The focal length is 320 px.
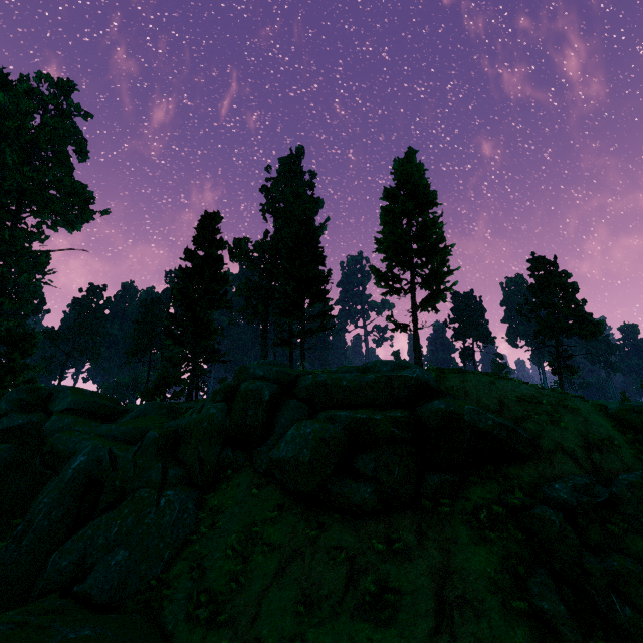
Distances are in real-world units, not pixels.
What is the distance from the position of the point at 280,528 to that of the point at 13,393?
19624 mm

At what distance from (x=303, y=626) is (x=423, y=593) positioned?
113 inches

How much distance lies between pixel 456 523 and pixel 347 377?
591 cm

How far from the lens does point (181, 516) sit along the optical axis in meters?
11.3

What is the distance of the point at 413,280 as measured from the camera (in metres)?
19.9

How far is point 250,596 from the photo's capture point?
8523mm

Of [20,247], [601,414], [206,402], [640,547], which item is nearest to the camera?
[640,547]

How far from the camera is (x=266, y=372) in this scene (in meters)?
14.7

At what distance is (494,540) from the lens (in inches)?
305

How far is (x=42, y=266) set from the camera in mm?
40281

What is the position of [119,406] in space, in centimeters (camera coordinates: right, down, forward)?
(-1397, 586, 2219)

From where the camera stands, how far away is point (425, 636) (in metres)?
6.68

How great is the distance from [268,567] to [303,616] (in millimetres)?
1703

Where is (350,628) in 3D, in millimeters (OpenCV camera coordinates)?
(636, 6813, 7137)

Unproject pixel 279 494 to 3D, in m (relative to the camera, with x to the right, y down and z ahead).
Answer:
(-1.39, 5.79, 10.75)

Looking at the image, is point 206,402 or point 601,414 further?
point 206,402

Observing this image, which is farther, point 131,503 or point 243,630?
point 131,503

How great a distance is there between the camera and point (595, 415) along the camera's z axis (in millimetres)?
11852

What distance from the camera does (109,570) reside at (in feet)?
33.8

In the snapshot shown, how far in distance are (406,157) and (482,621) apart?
24319 mm

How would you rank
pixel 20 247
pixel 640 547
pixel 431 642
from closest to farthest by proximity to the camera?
pixel 431 642
pixel 640 547
pixel 20 247

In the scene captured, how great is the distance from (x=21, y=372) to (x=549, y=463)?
44758 millimetres

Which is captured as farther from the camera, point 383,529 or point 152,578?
point 152,578
